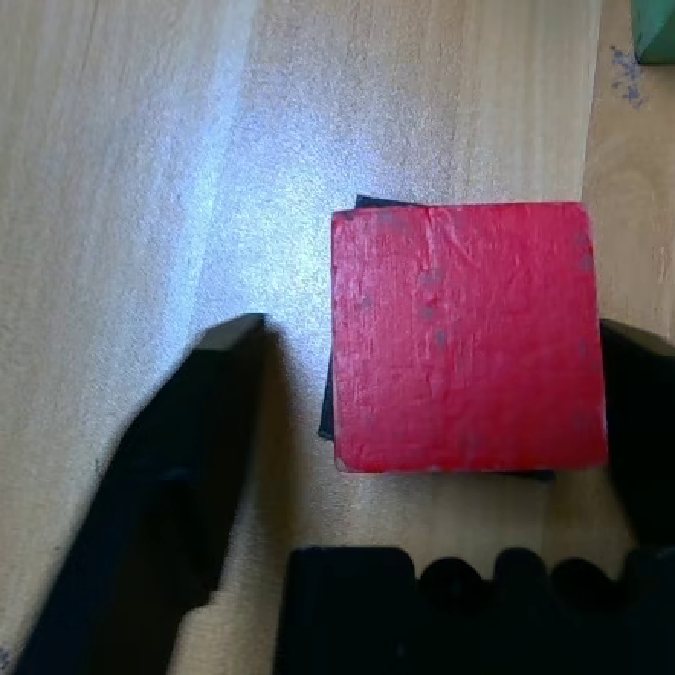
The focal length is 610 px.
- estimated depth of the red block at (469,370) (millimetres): 85
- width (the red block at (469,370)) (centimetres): 4
